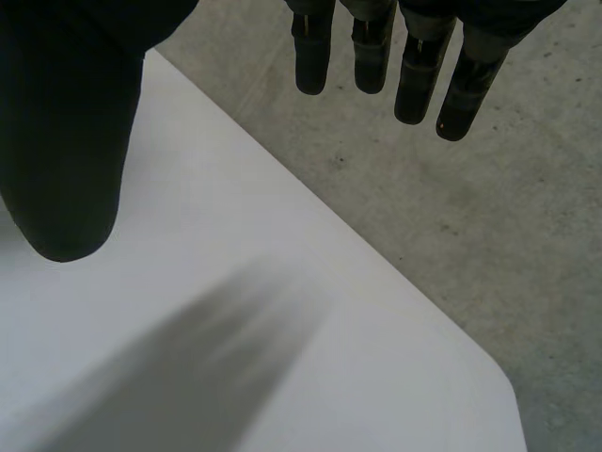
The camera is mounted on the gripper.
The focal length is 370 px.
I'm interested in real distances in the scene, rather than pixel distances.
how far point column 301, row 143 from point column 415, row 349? 38 cm
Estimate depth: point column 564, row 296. 55 cm
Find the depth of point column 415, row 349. 51 cm
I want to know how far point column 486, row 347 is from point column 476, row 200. 25 cm
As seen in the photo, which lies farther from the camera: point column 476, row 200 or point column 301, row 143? Point column 301, row 143
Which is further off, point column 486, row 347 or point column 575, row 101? Point column 486, row 347
